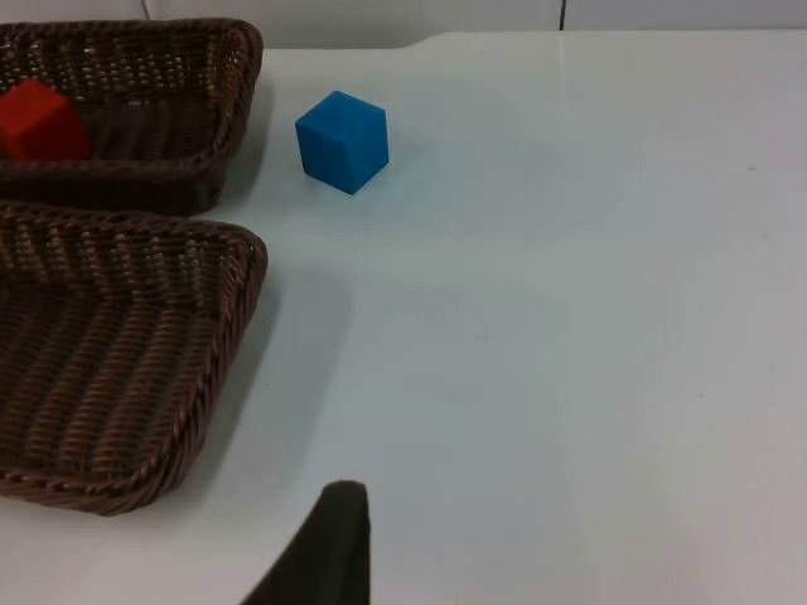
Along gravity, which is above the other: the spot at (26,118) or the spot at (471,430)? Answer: the spot at (26,118)
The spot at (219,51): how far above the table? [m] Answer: 0.05 m
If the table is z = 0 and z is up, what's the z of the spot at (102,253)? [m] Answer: 0.04 m
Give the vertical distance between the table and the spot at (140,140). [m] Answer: 0.02 m
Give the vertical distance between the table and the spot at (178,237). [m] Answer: 0.06 m
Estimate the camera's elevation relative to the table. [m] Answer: 0.38 m
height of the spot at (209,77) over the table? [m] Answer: 0.03 m
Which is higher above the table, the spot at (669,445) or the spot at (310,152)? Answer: the spot at (310,152)
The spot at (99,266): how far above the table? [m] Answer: 0.03 m
